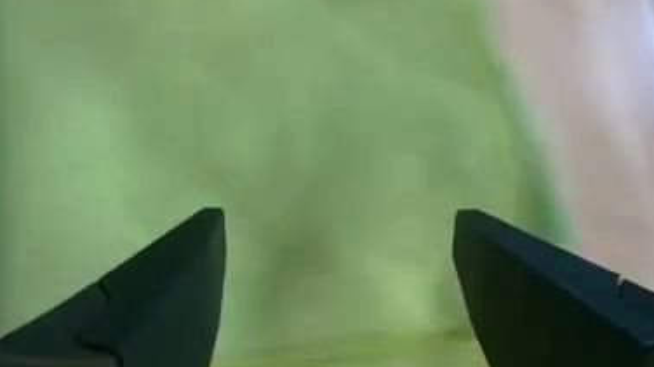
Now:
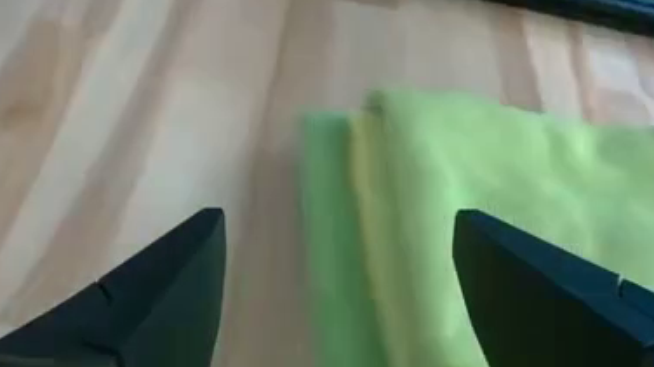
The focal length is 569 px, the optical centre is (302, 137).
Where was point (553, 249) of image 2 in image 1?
on the gripper
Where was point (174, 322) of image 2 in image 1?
on the gripper
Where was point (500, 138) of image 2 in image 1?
[190, 0]
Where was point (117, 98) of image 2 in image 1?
out of view
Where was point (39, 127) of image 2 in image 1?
out of view
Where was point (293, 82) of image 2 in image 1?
out of view
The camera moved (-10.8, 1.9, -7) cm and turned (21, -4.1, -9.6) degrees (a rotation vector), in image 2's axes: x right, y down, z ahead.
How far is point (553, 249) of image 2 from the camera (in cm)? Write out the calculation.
Match in image 1: it moves with the camera, so can't triangulate
Estimated depth ≈ 8.8 cm
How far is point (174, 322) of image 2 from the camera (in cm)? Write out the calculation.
Match in image 1: it moves with the camera, so can't triangulate
Estimated depth ≈ 7.5 cm
